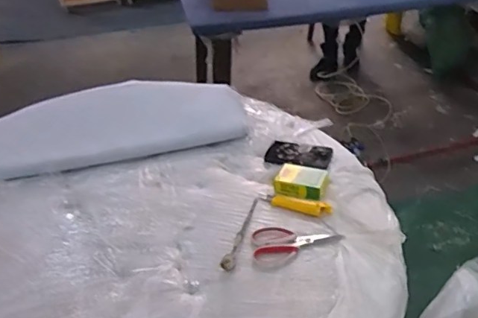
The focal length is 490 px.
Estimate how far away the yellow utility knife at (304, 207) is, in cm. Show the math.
Edges: (269, 201), (332, 211)
Physical span across the view ≈ 14.1 cm
Span in pixels = √((332 − 269)² + (211 − 201)²) = 64 px
Depth = focal length × physical span / span in pixels = 490 × 14.1 / 64 = 108.0 cm
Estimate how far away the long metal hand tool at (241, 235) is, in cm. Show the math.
Edges: (262, 198), (223, 270)
Physical span across the view ≈ 17.4 cm
Span in pixels = √((262 − 223)² + (270 − 198)²) = 82 px
Depth = focal length × physical span / span in pixels = 490 × 17.4 / 82 = 104.0 cm
